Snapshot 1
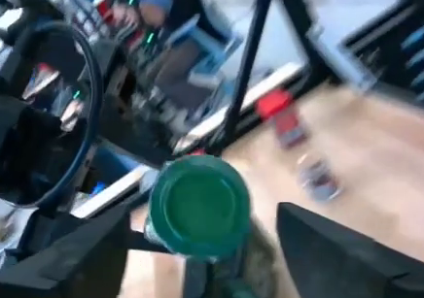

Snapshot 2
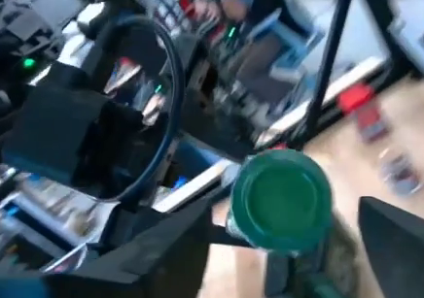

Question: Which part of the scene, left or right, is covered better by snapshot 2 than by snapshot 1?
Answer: left

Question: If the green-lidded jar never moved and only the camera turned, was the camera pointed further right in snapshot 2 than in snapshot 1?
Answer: no

